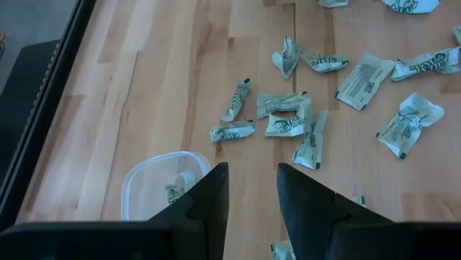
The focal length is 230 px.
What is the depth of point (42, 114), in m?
0.34
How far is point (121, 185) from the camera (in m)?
0.28
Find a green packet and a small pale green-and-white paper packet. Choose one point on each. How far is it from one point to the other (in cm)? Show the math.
Green packet: at (238, 130), depth ~ 25.1 cm
Small pale green-and-white paper packet: at (307, 154), depth ~ 22.5 cm
Gap in the image plane ~ 7.1 cm
Depth gap = 25.1 - 22.5 = 2.6 cm
Distance = sqrt(gap in the image plane**2 + depth gap**2) = sqrt(7.1**2 + 2.6**2) = 7.6 cm
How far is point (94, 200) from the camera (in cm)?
28.7
